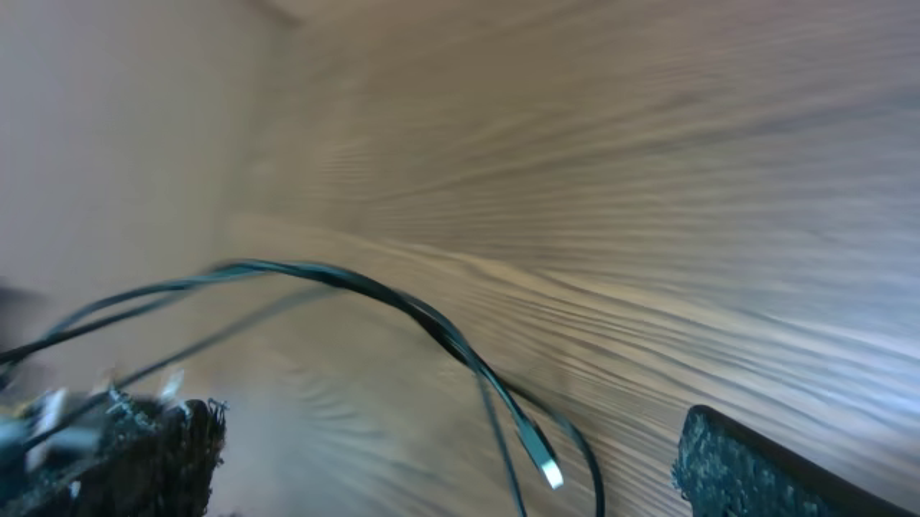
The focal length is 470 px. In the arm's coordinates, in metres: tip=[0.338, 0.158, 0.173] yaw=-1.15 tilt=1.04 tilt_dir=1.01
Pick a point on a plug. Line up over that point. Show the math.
Plug: at (538, 447)
Going straight down, the gripper lands at: (726, 433)
Offset right in the picture ≈ -0.107 m
Offset up in the picture ≈ -0.007 m
Picture right, in the arm's axes = (cos(yaw), sin(yaw)) = (cos(-1.15), sin(-1.15)) = (0.408, -0.913)
Picture up, in the arm's axes = (-sin(yaw), cos(yaw)) = (0.913, 0.408)
Move = offset right × picture right + offset up × picture up = -0.107 × (0.408, -0.913) + (-0.007) × (0.913, 0.408) = (-0.050, 0.095) m
New position = tip + move = (0.338, 0.158) + (-0.050, 0.095) = (0.288, 0.253) m
Distance to move = √((-0.050)² + 0.095²) = 0.107 m
Already lined up (within 0.02 m)? 0.107 ≥ 0.02, so no
